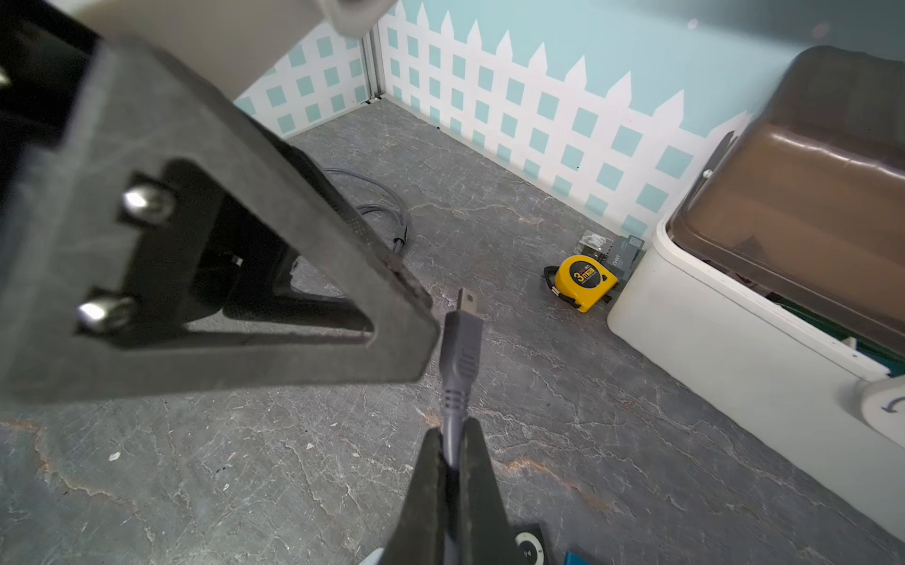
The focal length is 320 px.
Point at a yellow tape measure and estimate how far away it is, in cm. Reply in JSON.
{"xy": [586, 281], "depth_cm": 35.2}
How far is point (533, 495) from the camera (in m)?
0.258
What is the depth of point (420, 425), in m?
0.290
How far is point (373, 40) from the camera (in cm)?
64.3
